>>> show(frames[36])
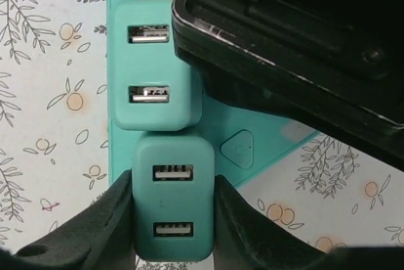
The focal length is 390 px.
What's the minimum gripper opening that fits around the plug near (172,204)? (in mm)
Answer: Approx. 25 mm.
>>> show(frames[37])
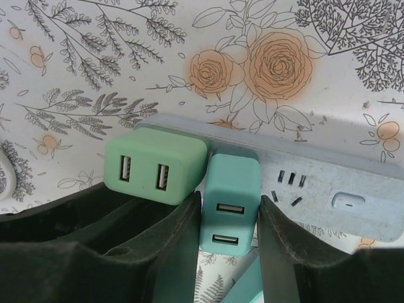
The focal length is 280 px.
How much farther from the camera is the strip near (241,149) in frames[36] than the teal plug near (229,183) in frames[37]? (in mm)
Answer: 32 mm.
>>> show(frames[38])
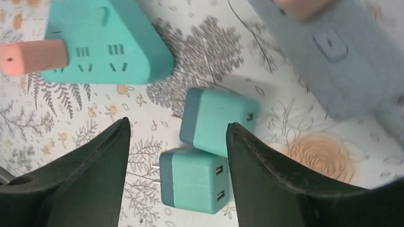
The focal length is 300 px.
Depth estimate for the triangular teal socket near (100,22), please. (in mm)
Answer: Approx. 238 mm.
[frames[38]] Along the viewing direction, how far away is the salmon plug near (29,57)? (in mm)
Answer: Approx. 246 mm.
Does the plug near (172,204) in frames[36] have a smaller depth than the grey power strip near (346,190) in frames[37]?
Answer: Yes.
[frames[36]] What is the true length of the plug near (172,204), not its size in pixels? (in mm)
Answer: Approx. 40 mm.
